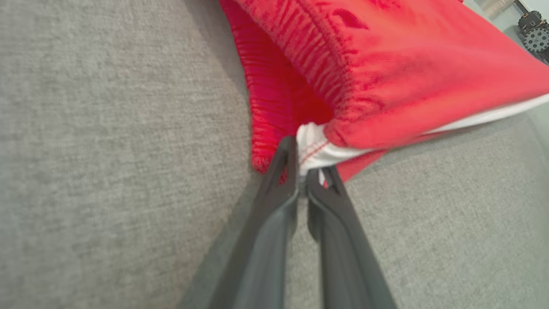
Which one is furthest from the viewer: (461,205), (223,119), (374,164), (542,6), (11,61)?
(542,6)

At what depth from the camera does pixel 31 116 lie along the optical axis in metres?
0.077

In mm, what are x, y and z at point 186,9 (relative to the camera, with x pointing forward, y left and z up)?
(117, 34, 56)

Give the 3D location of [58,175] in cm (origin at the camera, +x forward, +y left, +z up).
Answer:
(7.6, 5.2, -0.5)

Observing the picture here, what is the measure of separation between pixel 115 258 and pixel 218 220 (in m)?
0.027

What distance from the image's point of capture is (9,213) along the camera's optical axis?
69 mm

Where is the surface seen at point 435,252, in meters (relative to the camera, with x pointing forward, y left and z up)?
(0.139, -0.073, -0.045)

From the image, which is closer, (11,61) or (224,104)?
(11,61)

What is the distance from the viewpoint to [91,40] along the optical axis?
0.092 metres

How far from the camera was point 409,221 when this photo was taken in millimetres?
136

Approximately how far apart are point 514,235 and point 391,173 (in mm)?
118

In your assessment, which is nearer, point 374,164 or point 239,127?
point 239,127

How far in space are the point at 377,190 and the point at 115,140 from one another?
0.100m

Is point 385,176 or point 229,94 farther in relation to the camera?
point 385,176

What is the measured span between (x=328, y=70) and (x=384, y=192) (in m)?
0.061

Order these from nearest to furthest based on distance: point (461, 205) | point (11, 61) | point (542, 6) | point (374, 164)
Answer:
point (11, 61) → point (374, 164) → point (461, 205) → point (542, 6)

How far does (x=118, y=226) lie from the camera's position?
79mm

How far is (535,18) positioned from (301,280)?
3.273 meters

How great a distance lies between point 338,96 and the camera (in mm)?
106

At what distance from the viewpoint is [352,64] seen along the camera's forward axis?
0.332 ft

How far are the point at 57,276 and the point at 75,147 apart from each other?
0.100 ft

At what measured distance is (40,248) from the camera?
7.0 cm

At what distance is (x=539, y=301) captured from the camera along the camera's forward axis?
0.580 feet
